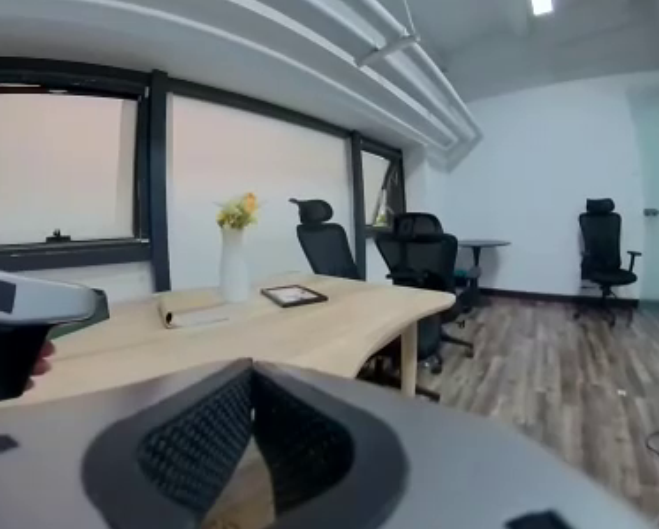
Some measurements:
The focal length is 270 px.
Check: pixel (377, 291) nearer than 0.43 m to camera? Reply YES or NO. NO.
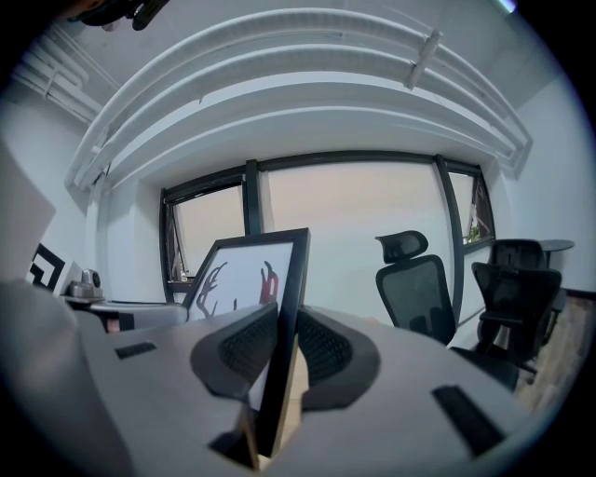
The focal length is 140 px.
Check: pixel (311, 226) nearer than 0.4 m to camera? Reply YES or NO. NO.
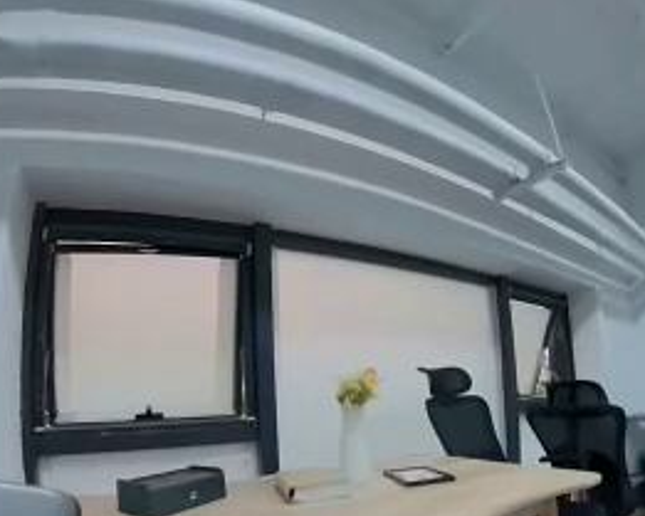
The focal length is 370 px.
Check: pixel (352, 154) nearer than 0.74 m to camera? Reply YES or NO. NO.
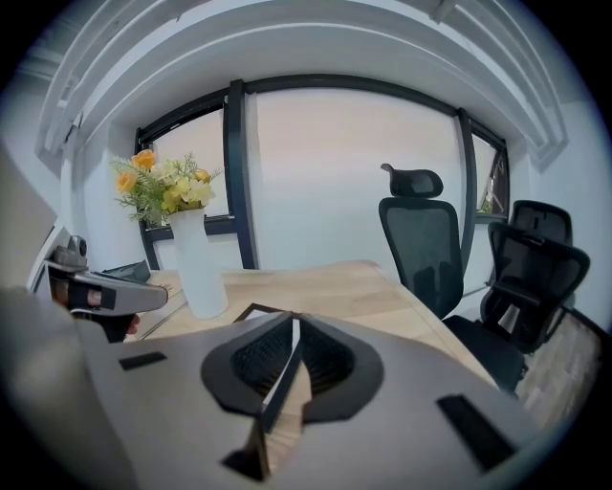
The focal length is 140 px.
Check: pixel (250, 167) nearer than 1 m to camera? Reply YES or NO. YES.
